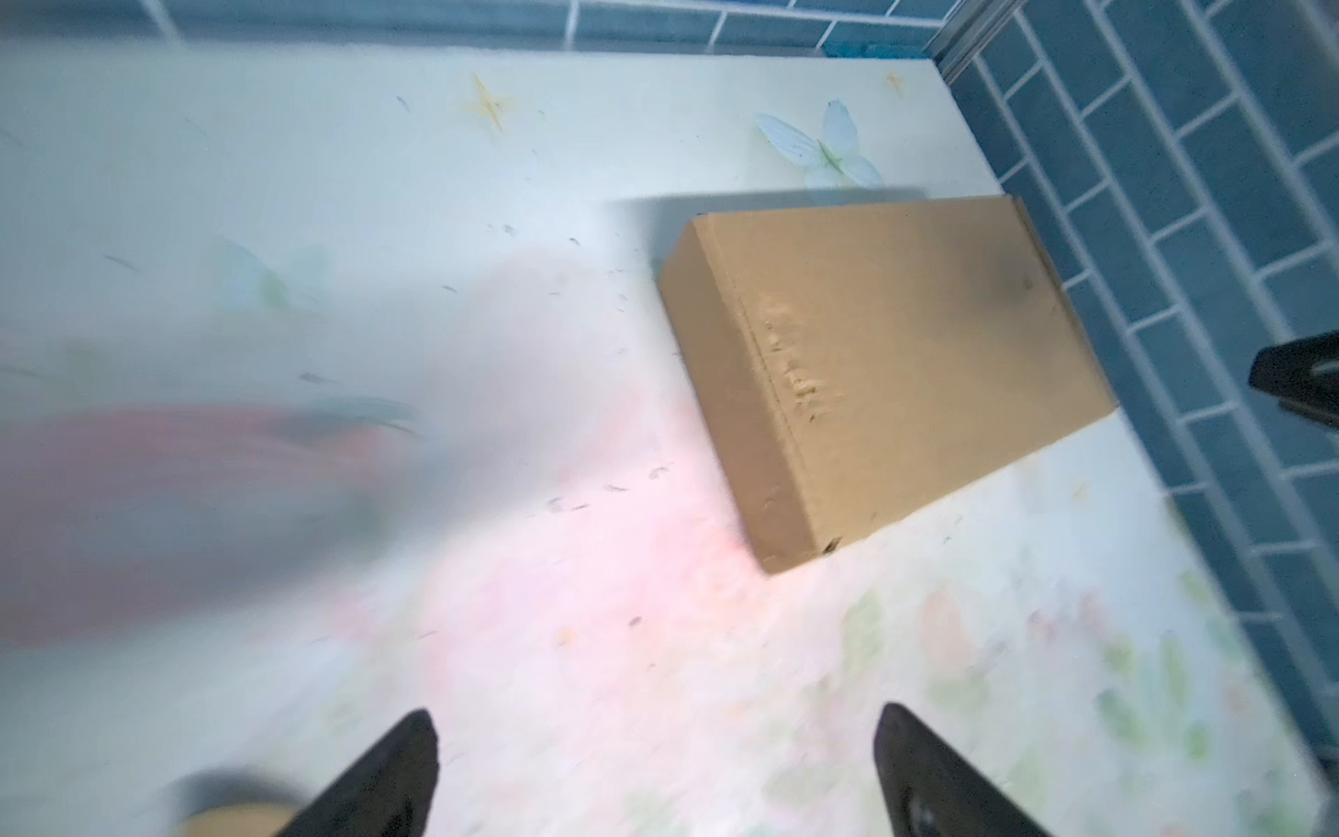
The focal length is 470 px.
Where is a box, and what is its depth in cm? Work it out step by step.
Pixel: (890, 347)
Opposite edges: (822, 208), (943, 497)
Size in the image = √((943 − 822)² + (497 − 208)²) = 313 px
Real size ≈ 16.0 cm
Distance from the camera = focal length × real size / size in the image = 470 × 16.0 / 313 = 24.0 cm
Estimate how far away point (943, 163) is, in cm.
42.4
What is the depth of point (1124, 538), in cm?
38.0
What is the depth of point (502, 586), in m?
0.205
